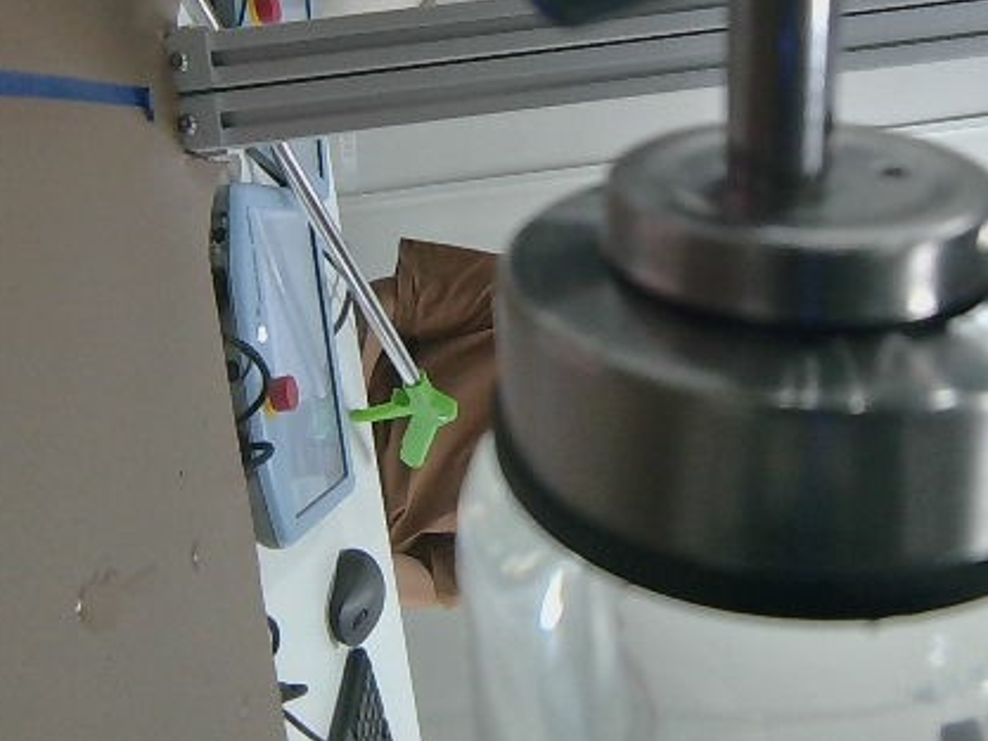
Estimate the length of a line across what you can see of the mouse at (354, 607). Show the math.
Real size ≈ 9.0 cm
Edge pixels: (347, 645), (366, 552)
Apparent size = √((366 - 347)² + (645 - 552)²) = 95 px
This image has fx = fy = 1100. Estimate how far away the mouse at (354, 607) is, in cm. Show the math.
Depth = focal length · real size / apparent size = 1100 · 9.0 / 95 = 104.2 cm
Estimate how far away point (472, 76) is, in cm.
57.5
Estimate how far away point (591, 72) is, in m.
0.58
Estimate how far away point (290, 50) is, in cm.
57.0
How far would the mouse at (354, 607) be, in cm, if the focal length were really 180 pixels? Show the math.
Depth = focal length · real size / apparent size = 180 · 9.0 / 95 = 17.1 cm
